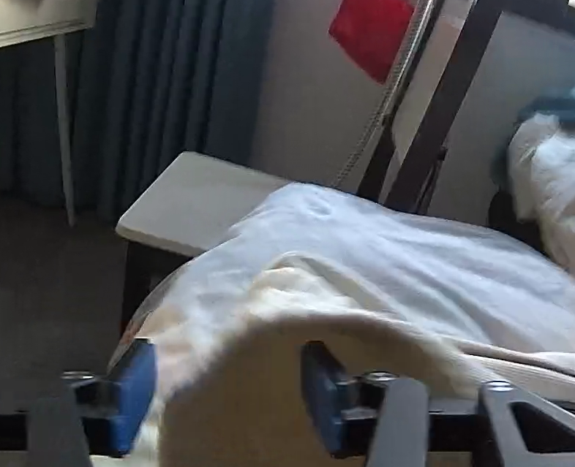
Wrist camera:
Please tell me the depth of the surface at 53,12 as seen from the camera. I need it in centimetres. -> 112.2 cm.
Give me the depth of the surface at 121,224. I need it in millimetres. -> 855 mm.
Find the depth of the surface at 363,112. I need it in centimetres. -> 144.5 cm.
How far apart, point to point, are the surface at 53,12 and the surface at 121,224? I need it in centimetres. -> 63.5 cm.
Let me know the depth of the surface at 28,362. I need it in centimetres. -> 104.6 cm.
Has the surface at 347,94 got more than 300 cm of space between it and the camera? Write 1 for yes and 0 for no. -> 0
